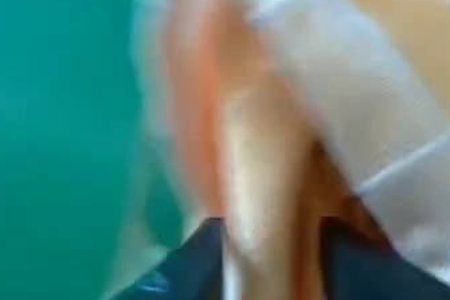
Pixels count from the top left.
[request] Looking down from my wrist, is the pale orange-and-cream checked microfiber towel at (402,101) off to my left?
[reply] No.
